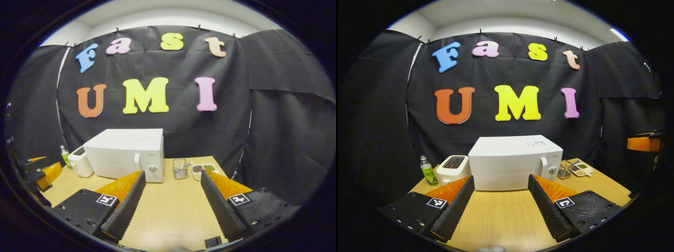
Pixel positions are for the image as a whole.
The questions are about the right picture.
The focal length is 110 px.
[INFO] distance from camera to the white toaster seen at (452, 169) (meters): 0.400
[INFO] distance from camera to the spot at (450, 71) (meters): 0.669
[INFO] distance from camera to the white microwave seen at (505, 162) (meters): 0.403
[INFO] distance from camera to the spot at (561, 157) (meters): 0.425
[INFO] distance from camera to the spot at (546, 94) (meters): 0.808
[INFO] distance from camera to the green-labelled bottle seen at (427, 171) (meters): 0.395
